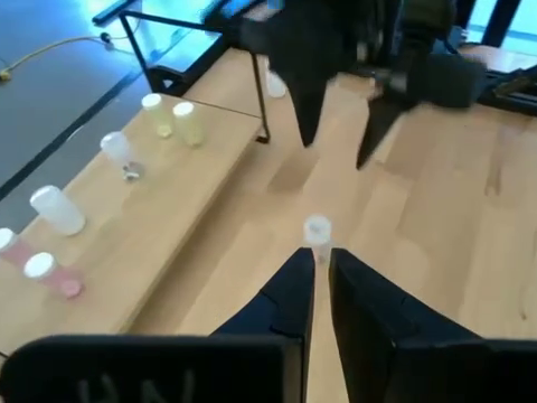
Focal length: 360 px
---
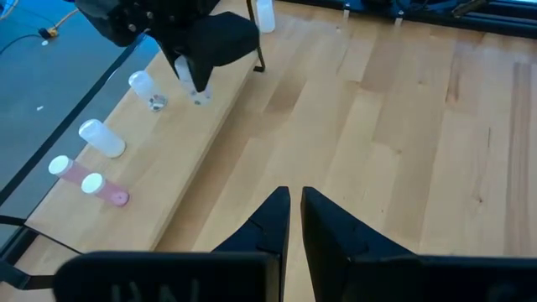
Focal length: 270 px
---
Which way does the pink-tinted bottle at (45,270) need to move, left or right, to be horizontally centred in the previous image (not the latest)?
right
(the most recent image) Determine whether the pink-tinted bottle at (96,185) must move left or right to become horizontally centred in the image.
right
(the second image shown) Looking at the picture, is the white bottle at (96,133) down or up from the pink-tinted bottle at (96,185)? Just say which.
up
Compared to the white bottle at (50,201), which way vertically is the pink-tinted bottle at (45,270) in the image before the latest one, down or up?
down
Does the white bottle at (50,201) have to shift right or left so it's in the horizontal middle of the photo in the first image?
right
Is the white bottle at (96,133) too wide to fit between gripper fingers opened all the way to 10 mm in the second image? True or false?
true
